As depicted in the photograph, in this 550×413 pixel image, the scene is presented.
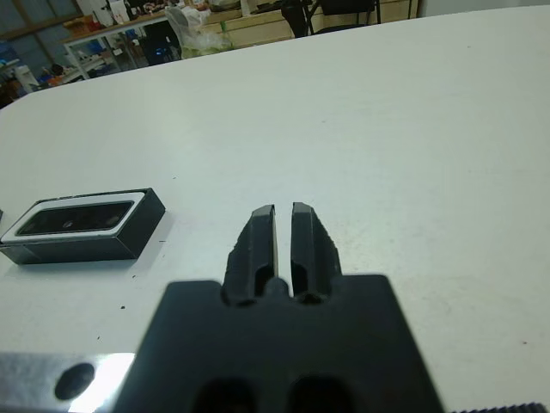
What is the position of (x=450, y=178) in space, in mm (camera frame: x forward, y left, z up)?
(172, -112, 28)

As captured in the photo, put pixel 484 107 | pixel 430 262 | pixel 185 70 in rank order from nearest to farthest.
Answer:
pixel 430 262 < pixel 484 107 < pixel 185 70

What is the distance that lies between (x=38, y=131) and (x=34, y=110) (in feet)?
0.627

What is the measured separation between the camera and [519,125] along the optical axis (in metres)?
0.199

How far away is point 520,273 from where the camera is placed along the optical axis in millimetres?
119

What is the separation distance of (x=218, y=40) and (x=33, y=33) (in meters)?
3.146

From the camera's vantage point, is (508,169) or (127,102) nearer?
(508,169)

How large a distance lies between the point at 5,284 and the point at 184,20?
2761 millimetres

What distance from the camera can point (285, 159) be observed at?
0.739 ft

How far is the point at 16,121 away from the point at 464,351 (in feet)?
2.558

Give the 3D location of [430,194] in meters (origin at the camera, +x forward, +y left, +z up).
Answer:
(0.165, -0.095, 0.017)

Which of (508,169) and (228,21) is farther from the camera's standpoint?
(228,21)

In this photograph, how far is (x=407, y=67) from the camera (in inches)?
12.83

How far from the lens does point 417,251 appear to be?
137mm

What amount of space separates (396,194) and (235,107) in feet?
0.827

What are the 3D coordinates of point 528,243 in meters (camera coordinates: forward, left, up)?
(0.128, -0.125, -0.012)

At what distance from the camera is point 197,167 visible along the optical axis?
0.242m

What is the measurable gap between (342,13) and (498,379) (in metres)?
2.558

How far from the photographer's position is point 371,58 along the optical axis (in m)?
0.375

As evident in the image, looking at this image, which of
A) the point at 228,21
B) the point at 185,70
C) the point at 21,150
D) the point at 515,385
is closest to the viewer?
the point at 515,385

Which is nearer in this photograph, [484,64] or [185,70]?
[484,64]

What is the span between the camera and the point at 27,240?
6.62 inches

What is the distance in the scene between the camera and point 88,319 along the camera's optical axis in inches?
5.61
